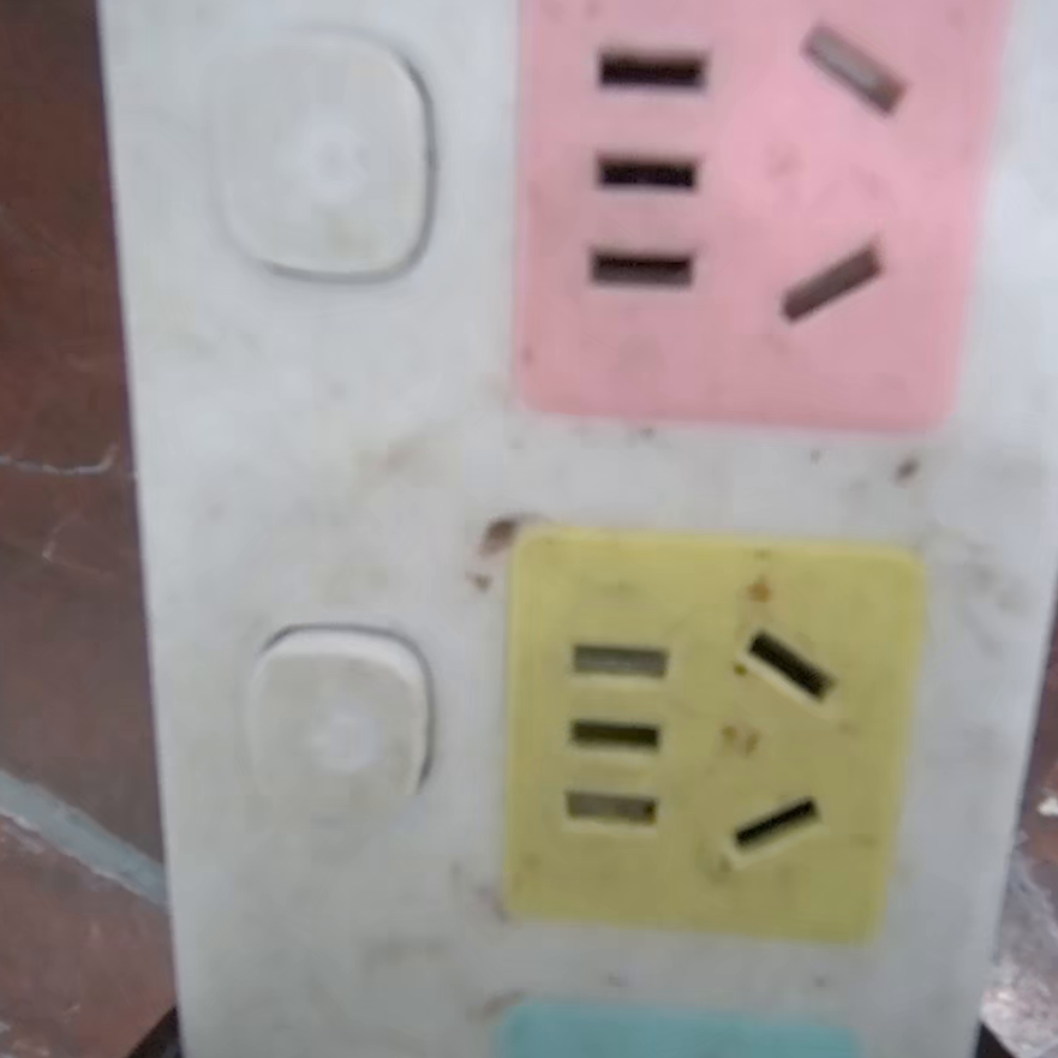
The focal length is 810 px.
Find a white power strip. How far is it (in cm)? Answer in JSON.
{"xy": [623, 199], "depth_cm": 6.0}
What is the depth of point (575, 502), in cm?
6.5
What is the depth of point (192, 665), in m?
0.070
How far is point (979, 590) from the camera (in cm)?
6.6
